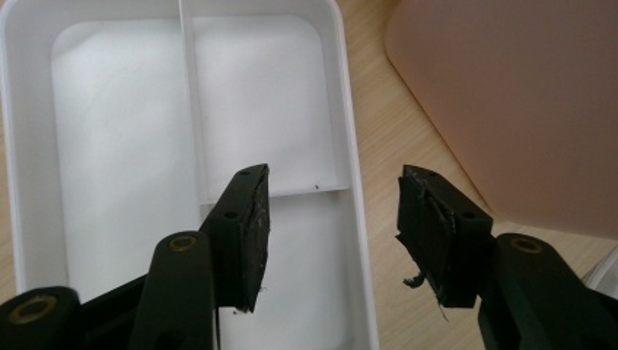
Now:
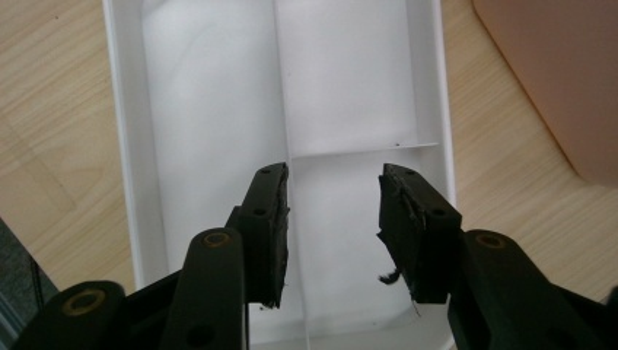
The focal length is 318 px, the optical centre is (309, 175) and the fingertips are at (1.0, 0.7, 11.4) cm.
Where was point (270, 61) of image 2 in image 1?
[186, 105]
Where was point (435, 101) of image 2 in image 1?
[346, 146]
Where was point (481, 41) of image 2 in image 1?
[396, 86]
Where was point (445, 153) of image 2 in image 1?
[355, 199]
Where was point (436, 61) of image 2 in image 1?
[345, 108]
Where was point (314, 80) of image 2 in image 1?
[232, 125]
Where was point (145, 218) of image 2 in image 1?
[41, 277]
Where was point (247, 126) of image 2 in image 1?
[162, 171]
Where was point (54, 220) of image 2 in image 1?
out of view
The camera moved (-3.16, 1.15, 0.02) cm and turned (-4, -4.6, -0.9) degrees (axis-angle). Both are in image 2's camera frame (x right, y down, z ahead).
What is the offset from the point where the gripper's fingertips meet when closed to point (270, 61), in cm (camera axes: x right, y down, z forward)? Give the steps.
Match in image 1: (186, 105)
Lens distortion: small
With the camera's turn undone = (186, 105) rotated by (4, 4.6, 0.9) degrees = (214, 82)
Parallax in x = 214 - 270 = -56 px
Pixels from centre = 214 - 309 = -95 px
Depth = (focal length × move right - pixels from centre × move ahead) / parallax = (318 × (-3.16) - (-95) × 0.02) / (-56) = (-1004.88 - (-1.9)) / (-56) = -1002.98 / (-56) = 17.9 cm
Right of the camera = (x - centre x) × depth / focal length = (270 - 309) × 17.9 / 318 = -2.2 cm
Down from the camera = (y - centre y) × depth / focal length = (61 - 175) × 17.9 / 318 = -6.4 cm
Offset = (right, down, depth) - fingertips = (-2.2, -6.4, 17.9) - (1.0, 0.7, 11.4) = (-3.2, -7.1, 6.5) cm
Between the fingers? no
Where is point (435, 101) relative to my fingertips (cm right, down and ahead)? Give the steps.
Match in image 1: (346, 146)
Lens distortion: small
With the camera's turn undone = (346, 146) rotated by (4, 4.6, 0.9) degrees = (373, 124)
Parallax in x = 373 - 435 = -62 px
Pixels from centre = 373 - 309 = 64 px
Depth = (focal length × move right - pixels from centre × move ahead) / parallax = (318 × (-3.16) - 64 × 0.02) / (-62) = (-1004.88 - 1.28) / (-62) = -1006.16 / (-62) = 16.2 cm
Right of the camera = (x - centre x) × depth / focal length = (435 - 309) × 16.2 / 318 = 6.4 cm
Down from the camera = (y - centre y) × depth / focal length = (101 - 175) × 16.2 / 318 = -3.8 cm
Offset = (right, down, depth) - fingertips = (6.4, -3.8, 16.2) - (1.0, 0.7, 11.4) = (5.4, -4.5, 4.8) cm
Between the fingers? no
